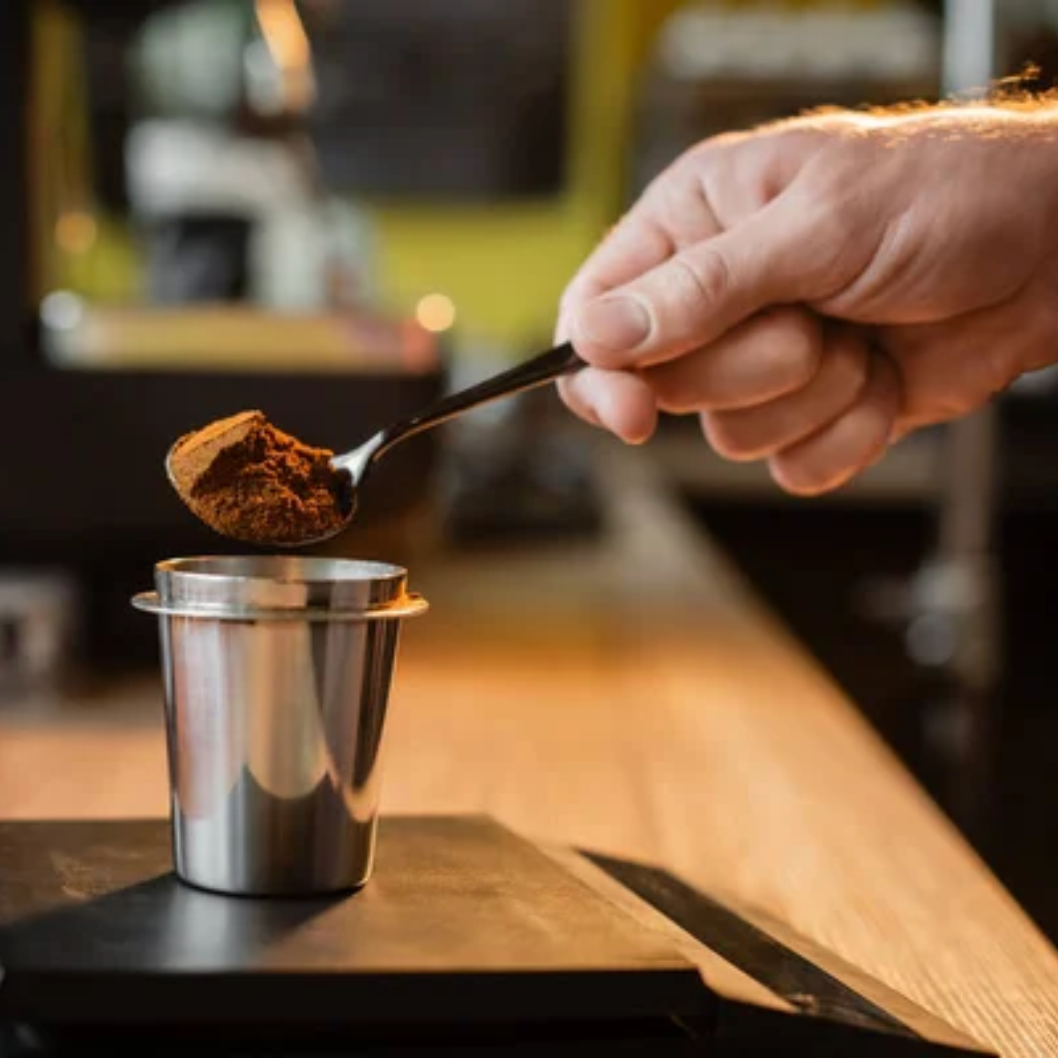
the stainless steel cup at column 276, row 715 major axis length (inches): 2.5
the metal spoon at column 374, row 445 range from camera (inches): 24.2
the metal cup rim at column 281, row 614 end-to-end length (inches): 2.3
